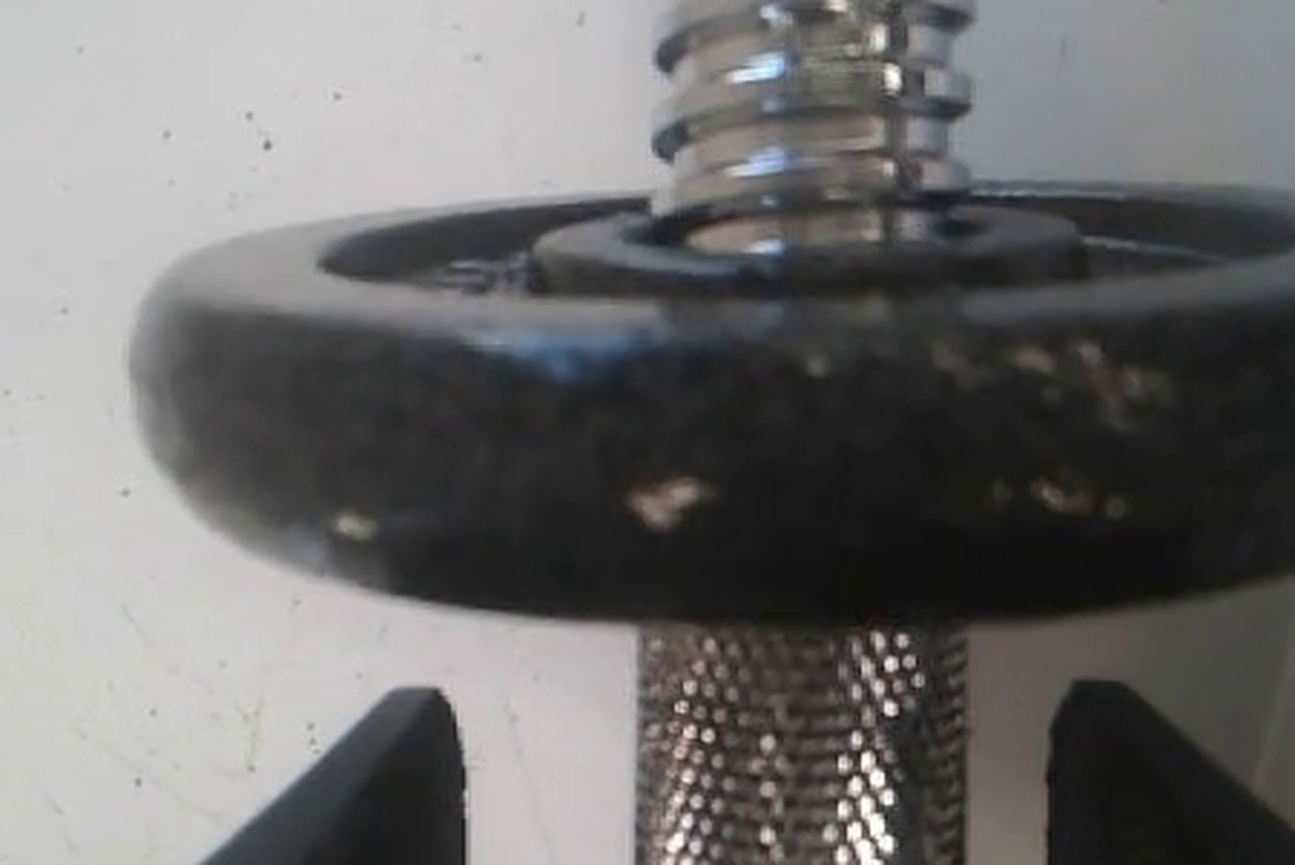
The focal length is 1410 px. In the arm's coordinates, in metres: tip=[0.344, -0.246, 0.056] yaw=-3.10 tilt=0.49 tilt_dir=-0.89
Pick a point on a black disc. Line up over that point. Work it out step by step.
Black disc: at (816, 423)
Spot straight below the gripper: (753, 786)
Gap right in the image: about 0.021 m
Gap up in the image: about 0.029 m
Image right, in the arm's axes = (cos(yaw), sin(yaw)) = (cos(-3.10), sin(-3.10)) = (-0.999, -0.042)
Image up, in the arm's axes = (-sin(yaw), cos(yaw)) = (0.042, -0.999)
Move = gap right * image right + gap up * image up = 0.021 * (-0.999, -0.042) + 0.029 * (0.042, -0.999) = (-0.020, -0.030) m
Target = tip + move = (0.344, -0.246) + (-0.020, -0.030) = (0.324, -0.276) m
Distance to move = sqrt((-0.020)^2 + (-0.030)^2) = 0.036 m
Lined up to begin with (within 0.02 m)? 0.036 >= 0.02, so no
